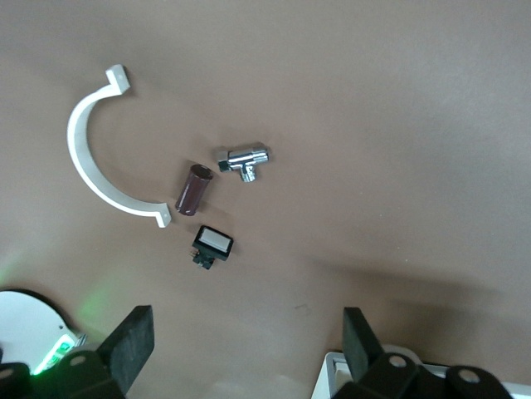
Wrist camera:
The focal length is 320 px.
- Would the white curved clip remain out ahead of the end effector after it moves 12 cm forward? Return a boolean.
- True
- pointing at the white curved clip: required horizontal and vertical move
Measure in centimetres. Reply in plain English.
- Needs 21.1 cm to the left and 7.1 cm up to point at the white curved clip.
